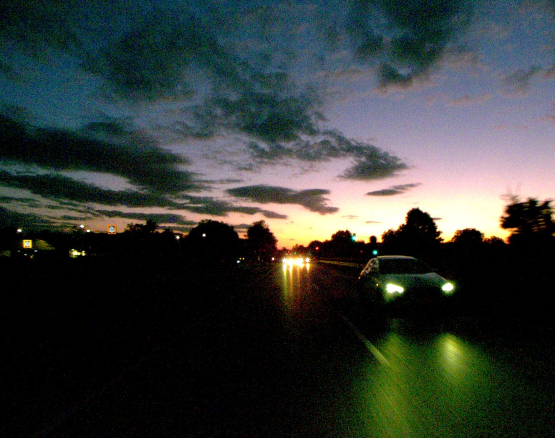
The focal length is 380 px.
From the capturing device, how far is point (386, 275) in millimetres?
11470

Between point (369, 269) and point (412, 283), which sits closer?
point (412, 283)

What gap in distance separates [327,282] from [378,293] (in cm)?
1081

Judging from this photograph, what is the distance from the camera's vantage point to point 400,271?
1272 cm

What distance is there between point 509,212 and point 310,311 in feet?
103

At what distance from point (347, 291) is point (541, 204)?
81.7 feet

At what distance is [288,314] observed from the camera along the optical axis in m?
10.4

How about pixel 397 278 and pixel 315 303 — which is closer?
pixel 397 278

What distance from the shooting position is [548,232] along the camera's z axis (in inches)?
1294

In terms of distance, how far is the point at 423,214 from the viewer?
77.8m

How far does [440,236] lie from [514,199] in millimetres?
48159

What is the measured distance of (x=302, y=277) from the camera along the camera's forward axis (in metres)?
27.2

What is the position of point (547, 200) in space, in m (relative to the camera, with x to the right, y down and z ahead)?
(23.76, -1.41, 31.30)

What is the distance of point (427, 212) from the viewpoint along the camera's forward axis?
78.5 m

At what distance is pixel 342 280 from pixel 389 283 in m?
12.2

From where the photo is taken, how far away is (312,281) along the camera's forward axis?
22.5 m

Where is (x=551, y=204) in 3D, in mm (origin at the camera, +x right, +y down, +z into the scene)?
(23853, -1079, 31019)

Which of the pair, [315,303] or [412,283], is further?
[315,303]

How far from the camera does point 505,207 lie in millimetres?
33369

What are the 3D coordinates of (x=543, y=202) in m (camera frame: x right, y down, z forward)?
(23.44, -1.27, 31.34)

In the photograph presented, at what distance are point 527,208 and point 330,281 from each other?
21.4m
